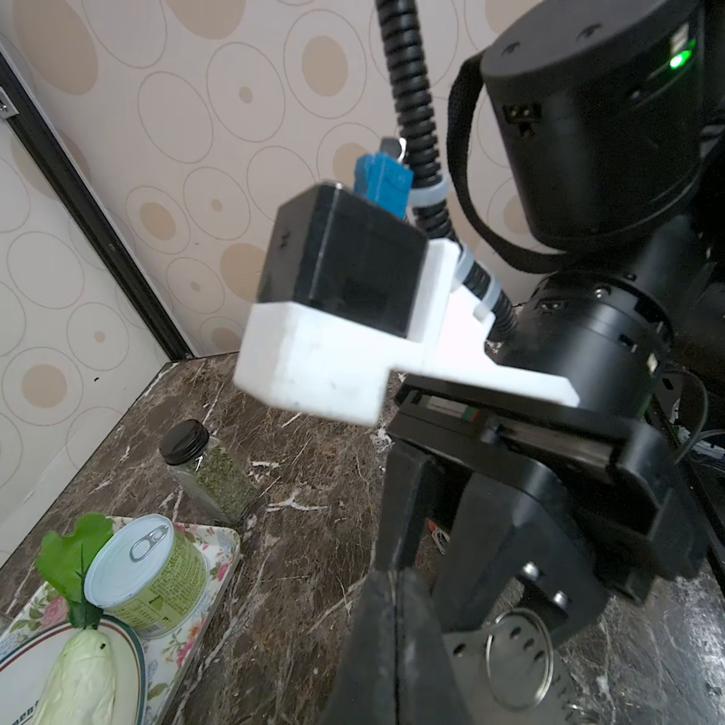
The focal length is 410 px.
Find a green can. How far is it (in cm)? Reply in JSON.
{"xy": [145, 582], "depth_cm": 32.0}
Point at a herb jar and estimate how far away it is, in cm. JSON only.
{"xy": [213, 481], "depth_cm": 39.1}
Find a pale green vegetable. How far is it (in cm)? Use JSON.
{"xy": [77, 701], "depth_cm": 28.0}
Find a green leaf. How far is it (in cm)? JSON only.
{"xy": [68, 552], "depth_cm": 33.1}
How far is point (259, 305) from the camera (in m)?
0.10
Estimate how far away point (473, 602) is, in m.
0.11
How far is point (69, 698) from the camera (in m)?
0.28
